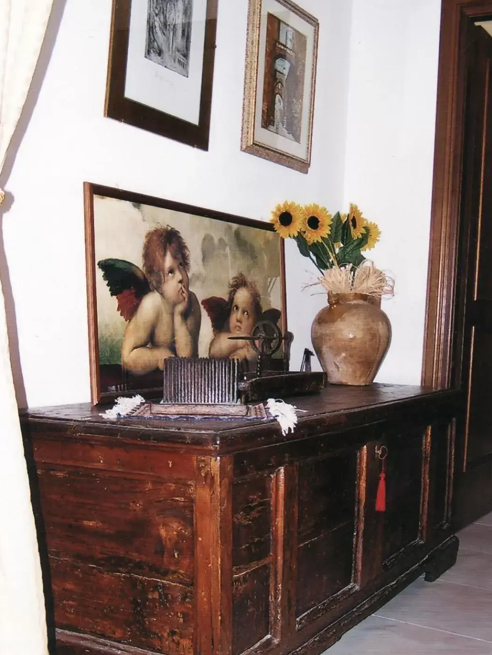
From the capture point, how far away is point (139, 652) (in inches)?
63.7

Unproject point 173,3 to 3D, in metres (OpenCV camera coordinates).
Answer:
(-0.21, -0.96, 2.18)

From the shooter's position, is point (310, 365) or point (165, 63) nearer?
point (165, 63)

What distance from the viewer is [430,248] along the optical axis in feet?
10.3

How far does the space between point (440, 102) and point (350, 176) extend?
486 millimetres

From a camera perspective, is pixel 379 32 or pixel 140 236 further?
pixel 379 32

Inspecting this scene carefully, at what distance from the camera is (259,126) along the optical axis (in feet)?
8.64

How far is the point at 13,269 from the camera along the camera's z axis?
1.80 metres

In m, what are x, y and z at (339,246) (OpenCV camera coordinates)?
(0.38, -0.34, 3.06)

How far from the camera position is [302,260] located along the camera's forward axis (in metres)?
3.00

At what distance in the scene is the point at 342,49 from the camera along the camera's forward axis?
323 cm

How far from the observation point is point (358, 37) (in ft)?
10.8

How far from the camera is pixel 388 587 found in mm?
2346

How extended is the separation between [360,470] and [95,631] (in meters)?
0.84

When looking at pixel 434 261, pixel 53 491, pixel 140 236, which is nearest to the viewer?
pixel 53 491

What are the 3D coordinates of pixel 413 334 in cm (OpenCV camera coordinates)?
(72, 3, 319)

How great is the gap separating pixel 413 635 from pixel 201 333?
3.72ft

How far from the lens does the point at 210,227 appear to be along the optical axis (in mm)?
2397

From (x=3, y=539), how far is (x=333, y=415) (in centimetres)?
85

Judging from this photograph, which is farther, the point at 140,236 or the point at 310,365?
the point at 310,365

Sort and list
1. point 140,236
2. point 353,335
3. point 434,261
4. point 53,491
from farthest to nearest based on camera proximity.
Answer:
1. point 434,261
2. point 353,335
3. point 140,236
4. point 53,491

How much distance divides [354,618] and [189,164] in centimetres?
144

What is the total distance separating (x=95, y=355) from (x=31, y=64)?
2.52 ft
